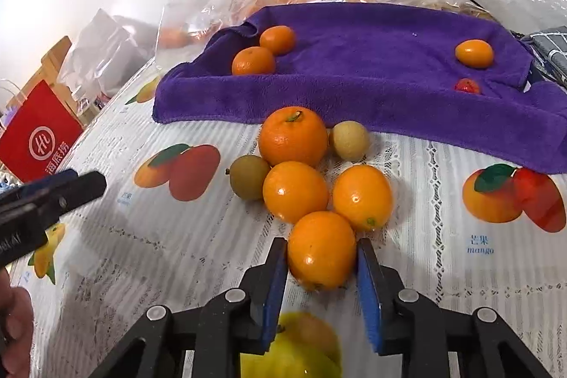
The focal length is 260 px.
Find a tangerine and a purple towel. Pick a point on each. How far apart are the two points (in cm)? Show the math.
Tangerine: at (293, 136), depth ≈ 14.3 cm
Purple towel: at (359, 89), depth ≈ 16.2 cm
Gap across the image ≈ 5.3 cm
Depth gap = 16.2 - 14.3 = 1.9 cm
Distance = sqrt(gap across the image^2 + depth gap^2) = sqrt(5.3^2 + 1.9^2) = 5.6 cm
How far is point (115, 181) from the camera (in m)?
0.18
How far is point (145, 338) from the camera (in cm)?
5.0
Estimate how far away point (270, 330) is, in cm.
6.9
